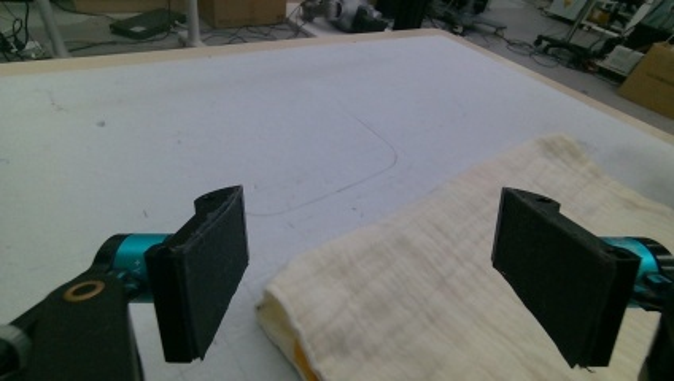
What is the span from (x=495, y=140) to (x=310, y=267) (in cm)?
24.3

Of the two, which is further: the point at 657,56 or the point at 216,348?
the point at 657,56

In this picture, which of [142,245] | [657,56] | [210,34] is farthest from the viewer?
[657,56]

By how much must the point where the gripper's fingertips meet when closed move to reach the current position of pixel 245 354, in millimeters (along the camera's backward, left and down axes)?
(-35, 49, 63)

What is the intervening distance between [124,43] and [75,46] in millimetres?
216

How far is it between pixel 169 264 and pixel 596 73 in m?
3.650

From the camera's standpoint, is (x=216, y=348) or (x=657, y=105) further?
(x=657, y=105)

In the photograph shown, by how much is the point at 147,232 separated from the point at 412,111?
0.853ft

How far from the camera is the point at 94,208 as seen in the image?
0.627 feet

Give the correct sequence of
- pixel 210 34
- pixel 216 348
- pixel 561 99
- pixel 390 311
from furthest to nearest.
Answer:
pixel 210 34
pixel 561 99
pixel 390 311
pixel 216 348

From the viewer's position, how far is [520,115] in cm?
38.4

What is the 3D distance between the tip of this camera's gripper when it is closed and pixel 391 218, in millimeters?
115

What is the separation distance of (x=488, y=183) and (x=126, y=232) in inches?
9.86

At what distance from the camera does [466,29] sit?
3.117m

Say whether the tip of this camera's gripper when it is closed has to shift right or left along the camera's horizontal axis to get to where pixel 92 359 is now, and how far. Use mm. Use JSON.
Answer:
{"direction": "left", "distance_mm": 43}

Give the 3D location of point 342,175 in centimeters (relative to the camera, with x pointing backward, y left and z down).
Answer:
(-25.1, -0.4, -1.1)

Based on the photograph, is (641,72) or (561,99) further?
(641,72)

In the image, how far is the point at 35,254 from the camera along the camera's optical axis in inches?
6.51

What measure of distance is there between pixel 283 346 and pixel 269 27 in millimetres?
2523

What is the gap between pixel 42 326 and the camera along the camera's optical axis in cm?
5.2

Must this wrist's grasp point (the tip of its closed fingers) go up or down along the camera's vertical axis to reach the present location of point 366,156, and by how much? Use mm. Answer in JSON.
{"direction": "up", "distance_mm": 35}

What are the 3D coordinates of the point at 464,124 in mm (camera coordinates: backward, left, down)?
(-344, -127, -66)

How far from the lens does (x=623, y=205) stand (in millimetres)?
282

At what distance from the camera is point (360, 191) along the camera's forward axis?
241 millimetres

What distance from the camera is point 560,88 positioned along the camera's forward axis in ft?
1.578

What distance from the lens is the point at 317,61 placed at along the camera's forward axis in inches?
15.77

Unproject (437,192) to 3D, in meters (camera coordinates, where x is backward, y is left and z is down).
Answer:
(-0.253, -0.074, 0.002)
